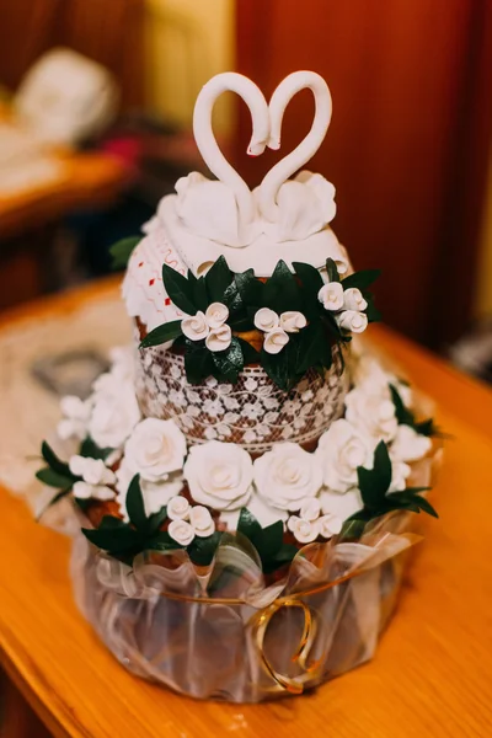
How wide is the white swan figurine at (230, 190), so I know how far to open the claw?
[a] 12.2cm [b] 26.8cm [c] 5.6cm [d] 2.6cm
c
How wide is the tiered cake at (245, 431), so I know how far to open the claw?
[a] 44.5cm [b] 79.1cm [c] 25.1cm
c
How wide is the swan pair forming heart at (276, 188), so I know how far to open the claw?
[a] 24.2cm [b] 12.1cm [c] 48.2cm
b
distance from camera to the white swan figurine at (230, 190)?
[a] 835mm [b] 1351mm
a
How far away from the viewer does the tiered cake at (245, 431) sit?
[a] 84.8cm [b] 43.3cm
a
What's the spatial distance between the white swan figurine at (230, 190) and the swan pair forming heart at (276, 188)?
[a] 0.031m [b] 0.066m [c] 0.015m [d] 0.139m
a
